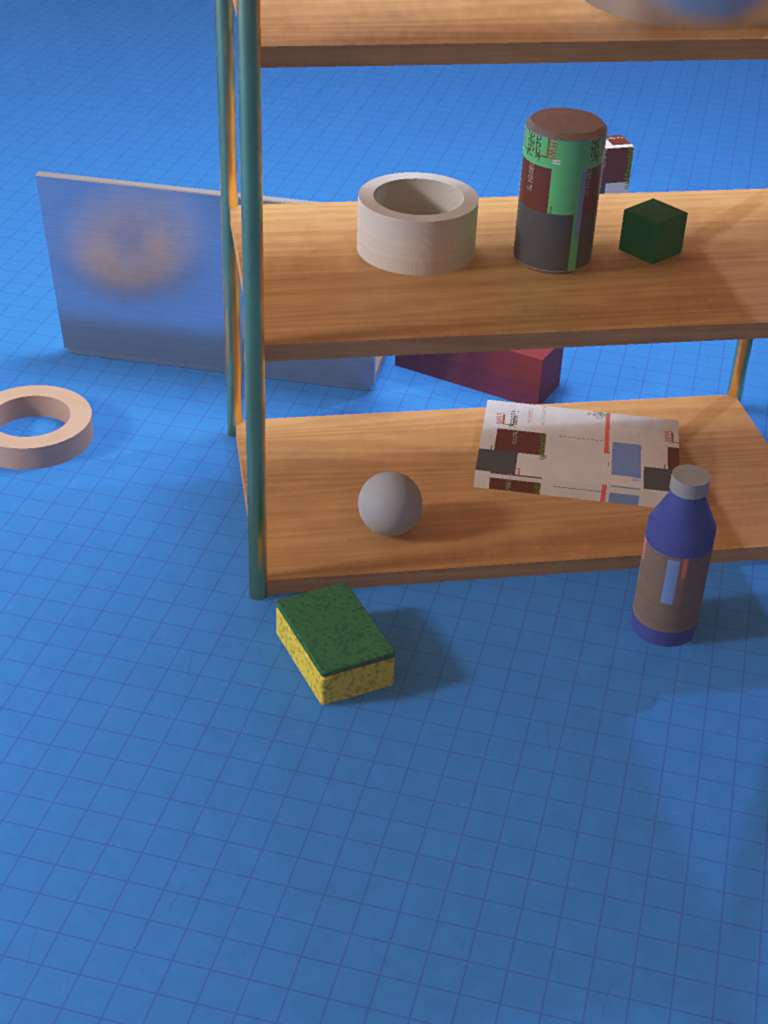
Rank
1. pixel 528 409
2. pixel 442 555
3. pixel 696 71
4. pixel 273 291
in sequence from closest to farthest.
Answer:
pixel 273 291 < pixel 442 555 < pixel 528 409 < pixel 696 71

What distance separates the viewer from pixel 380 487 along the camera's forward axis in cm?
127.7

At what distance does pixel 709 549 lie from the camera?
1.176 metres

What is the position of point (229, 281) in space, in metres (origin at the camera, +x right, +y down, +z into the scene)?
(-0.142, -0.212, 1.360)

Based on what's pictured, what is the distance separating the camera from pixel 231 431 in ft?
4.774

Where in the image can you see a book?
(576,453)

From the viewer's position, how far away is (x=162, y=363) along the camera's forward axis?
5.132ft

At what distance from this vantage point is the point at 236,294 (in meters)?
1.370

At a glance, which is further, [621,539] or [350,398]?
[350,398]

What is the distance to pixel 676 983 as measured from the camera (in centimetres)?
95.0

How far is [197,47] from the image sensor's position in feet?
7.902

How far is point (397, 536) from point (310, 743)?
25.6cm

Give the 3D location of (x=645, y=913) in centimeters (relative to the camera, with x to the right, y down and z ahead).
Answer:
(17.6, 27.0, 99.5)

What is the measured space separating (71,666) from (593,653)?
1.382ft

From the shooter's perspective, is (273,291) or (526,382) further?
(526,382)

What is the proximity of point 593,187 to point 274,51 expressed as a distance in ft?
1.055

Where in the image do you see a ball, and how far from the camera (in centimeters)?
(390, 503), 127.2 centimeters

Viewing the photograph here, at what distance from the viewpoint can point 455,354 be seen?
5.049 feet

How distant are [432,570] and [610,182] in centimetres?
64.1
